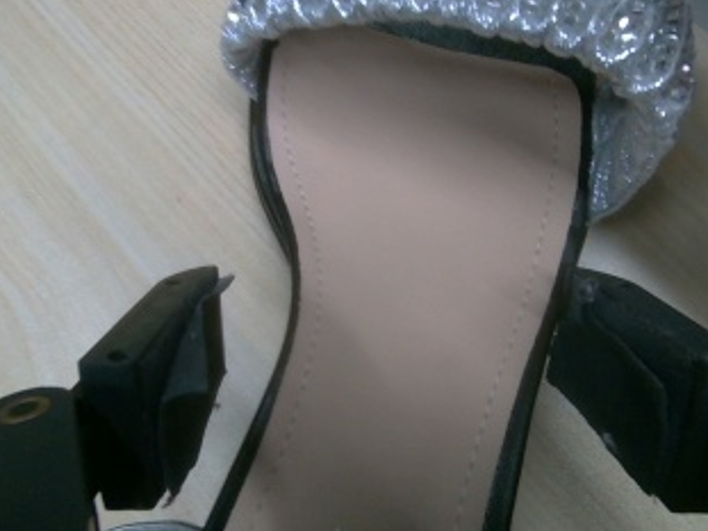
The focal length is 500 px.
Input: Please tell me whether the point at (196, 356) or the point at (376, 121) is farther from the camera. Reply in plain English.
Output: In this photo, of the point at (196, 356) and the point at (376, 121), the more distant one is the point at (376, 121).
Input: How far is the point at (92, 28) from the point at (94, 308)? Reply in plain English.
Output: The estimated distance from the point at (94, 308) to the point at (92, 28) is 87 mm.
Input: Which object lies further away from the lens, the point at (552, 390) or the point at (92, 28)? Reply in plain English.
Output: From the camera's viewpoint, the farther of the point at (552, 390) and the point at (92, 28) is the point at (92, 28).
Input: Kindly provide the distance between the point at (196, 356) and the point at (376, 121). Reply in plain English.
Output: The estimated distance from the point at (376, 121) to the point at (196, 356) is 71 mm.
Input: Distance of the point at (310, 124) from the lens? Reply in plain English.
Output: The point at (310, 124) sits 123 mm from the camera.
